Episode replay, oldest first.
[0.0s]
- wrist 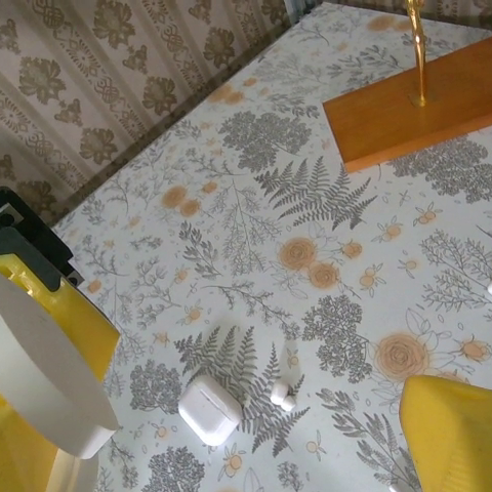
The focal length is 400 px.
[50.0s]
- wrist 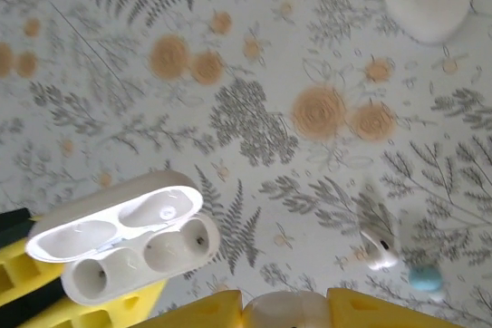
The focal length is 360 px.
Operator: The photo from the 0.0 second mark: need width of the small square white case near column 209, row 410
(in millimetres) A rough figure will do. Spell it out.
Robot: Fifty-seven millimetres
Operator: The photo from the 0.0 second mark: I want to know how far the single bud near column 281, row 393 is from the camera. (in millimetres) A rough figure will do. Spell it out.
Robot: Three hundred forty-four millimetres
